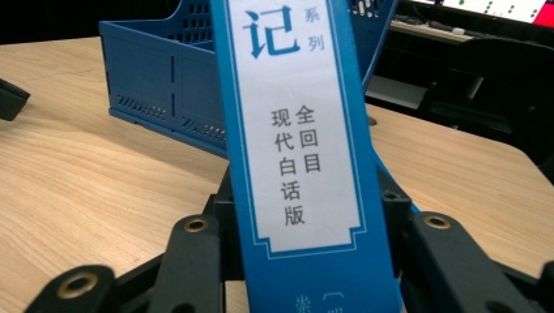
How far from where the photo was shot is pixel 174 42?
0.251 m

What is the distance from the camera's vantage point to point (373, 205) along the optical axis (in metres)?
0.065

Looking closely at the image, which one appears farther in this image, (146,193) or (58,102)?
(58,102)

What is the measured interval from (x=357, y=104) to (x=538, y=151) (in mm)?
1689

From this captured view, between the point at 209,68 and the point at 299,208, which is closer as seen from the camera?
the point at 299,208

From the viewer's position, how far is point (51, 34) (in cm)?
115.4

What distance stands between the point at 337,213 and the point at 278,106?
2.8 cm

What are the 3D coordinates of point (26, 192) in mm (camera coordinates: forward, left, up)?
(198, 176, -26)

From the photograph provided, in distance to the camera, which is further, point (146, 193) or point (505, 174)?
point (505, 174)

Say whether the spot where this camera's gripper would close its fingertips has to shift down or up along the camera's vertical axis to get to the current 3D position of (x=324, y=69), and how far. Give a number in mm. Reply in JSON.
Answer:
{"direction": "up", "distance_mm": 27}

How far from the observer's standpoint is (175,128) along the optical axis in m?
0.294

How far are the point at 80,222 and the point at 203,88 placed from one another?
144 mm

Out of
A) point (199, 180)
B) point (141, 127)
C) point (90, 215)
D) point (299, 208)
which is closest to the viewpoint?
point (299, 208)

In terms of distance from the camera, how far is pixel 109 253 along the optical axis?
0.168m

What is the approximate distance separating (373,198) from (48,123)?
0.329 metres

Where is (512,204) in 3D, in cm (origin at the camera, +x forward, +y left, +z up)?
(29.8, -25.0, -5.1)

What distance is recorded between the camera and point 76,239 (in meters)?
0.173

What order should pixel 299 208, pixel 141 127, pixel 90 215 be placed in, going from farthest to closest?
pixel 141 127, pixel 90 215, pixel 299 208

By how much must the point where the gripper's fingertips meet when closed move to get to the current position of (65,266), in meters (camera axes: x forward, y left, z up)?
(0.045, 0.126, -0.055)

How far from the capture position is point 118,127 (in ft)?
0.967

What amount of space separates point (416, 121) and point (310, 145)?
0.460 metres

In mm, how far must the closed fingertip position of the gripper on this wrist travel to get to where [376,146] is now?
274

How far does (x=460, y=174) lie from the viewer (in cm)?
33.5

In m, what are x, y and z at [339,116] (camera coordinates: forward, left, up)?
(0.066, -0.014, 0.009)

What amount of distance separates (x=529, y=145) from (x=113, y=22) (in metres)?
1.660

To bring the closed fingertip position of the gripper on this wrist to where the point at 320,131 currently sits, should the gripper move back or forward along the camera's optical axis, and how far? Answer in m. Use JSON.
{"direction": "back", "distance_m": 0.047}

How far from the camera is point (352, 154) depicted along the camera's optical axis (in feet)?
0.215
